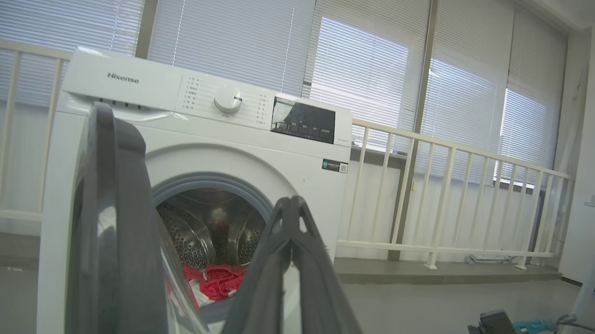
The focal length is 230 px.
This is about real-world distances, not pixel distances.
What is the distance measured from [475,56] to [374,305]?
181.3 centimetres

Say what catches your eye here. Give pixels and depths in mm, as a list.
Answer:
- white railing [442, 204]: 1431 mm

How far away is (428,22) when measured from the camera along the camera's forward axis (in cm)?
148.1

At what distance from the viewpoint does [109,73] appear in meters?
0.41

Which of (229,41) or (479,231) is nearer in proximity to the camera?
(229,41)

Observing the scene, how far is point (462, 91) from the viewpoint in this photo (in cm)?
157.8

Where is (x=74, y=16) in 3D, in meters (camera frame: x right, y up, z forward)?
(-1.054, 0.703, 0.997)

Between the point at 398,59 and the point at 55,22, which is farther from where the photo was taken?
the point at 398,59

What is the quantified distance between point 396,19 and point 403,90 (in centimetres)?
46.4

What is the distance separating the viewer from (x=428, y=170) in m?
1.42

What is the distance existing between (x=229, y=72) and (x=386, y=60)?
0.97 metres

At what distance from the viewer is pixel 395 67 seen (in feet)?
4.75

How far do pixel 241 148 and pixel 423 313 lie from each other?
123.5 cm

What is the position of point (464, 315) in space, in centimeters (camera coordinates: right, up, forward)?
(84.3, -76.6, 108.5)

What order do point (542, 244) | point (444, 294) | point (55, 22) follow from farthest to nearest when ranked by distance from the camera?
point (542, 244)
point (444, 294)
point (55, 22)

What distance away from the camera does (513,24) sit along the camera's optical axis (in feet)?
5.40

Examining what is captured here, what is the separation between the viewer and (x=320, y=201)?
50.7cm

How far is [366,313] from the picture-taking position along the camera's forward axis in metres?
1.04
